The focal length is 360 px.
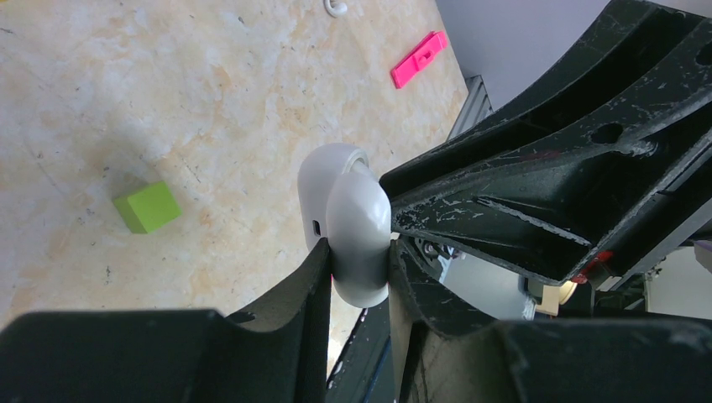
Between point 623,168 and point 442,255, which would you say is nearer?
point 623,168

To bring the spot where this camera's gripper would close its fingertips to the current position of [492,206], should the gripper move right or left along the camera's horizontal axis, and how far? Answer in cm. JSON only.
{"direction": "right", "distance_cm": 4.9}

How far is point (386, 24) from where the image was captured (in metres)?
0.475

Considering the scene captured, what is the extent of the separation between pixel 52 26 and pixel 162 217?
12.6cm

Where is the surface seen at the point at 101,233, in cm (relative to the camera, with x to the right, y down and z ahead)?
(-16.2, 2.0, 22.3)

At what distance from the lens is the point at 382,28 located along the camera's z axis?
0.468 meters

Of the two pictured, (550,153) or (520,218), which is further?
(520,218)

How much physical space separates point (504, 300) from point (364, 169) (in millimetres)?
728

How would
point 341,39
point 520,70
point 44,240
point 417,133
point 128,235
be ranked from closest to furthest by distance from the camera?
point 44,240, point 128,235, point 341,39, point 417,133, point 520,70

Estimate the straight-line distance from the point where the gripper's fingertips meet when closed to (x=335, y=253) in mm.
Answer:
20

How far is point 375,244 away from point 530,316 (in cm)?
92.3

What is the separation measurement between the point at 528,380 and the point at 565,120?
0.460 ft

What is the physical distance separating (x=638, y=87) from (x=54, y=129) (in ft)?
0.928

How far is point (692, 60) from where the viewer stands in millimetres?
107

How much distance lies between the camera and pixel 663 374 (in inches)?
1.24

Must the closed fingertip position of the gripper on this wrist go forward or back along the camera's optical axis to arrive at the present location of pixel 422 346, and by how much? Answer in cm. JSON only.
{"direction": "back", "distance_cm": 8.1}

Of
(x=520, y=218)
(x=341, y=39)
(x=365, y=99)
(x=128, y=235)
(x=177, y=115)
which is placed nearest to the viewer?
(x=520, y=218)

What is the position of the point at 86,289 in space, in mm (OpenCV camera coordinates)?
(-166, 53, 216)

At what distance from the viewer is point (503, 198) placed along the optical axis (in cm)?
13.6

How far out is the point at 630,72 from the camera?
0.448 ft

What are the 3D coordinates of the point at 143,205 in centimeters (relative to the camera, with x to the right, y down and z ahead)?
(-13.4, 0.2, 22.0)

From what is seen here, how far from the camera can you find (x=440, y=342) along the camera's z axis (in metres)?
0.054

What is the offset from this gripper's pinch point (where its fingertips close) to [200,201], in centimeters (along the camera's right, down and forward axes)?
(-12.2, -1.9, 12.4)

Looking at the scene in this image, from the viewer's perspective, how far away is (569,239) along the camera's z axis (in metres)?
0.144

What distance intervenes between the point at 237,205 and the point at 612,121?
0.852 feet

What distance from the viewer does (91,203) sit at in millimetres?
220

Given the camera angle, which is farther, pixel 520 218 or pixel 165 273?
pixel 165 273
